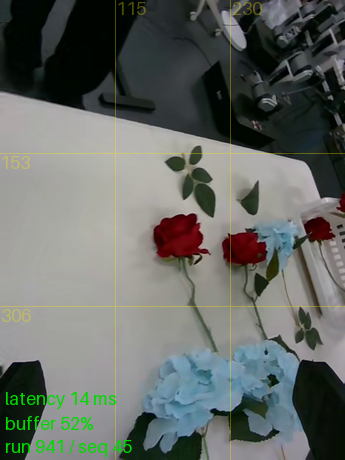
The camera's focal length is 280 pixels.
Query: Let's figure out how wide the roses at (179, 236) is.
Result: 7.8cm
